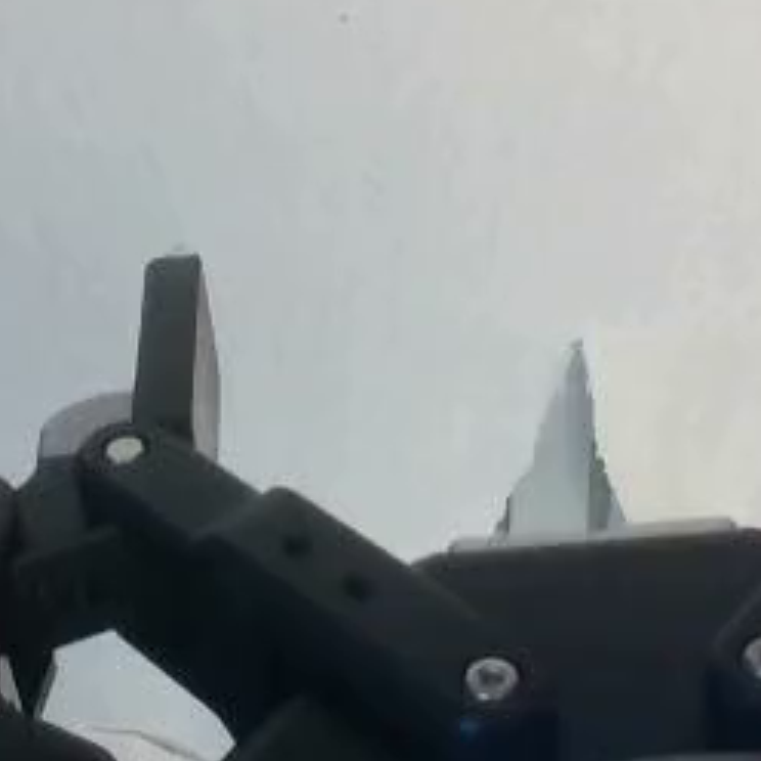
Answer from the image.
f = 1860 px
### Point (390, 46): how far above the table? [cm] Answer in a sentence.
Relative to the table, the height of point (390, 46) is 0.0 cm.

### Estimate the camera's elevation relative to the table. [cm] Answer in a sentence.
The lens's height over the table is 52.2 cm.

